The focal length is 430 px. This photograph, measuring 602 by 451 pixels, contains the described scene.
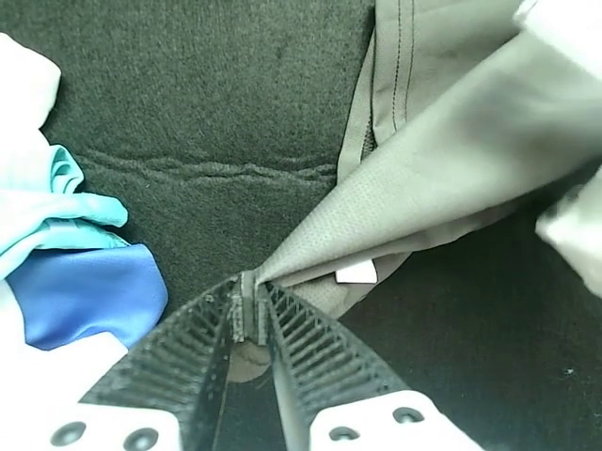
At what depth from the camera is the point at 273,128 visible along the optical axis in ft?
0.738

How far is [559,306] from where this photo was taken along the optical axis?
0.227 meters

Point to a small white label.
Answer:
(357,273)

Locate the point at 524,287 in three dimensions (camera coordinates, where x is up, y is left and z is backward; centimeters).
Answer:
(-3.6, -12.4, -22.8)

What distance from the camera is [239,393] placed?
244mm

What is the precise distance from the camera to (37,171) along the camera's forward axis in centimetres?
20.7

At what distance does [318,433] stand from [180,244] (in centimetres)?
17.5

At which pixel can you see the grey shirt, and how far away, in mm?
(451, 160), 160 mm

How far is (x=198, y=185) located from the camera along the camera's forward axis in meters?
0.231

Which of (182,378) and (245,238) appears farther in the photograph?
(245,238)

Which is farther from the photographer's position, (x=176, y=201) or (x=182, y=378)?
(x=176, y=201)

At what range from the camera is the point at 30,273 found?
7.73 inches

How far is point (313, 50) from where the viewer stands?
22.0cm

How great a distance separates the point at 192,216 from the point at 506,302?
17.5cm

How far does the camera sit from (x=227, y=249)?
234mm

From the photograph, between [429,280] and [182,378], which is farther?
[429,280]

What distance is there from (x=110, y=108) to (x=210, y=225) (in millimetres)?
82

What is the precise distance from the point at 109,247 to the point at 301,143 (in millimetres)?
109

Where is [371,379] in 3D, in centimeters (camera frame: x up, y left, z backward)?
(-3.4, -1.7, -9.1)
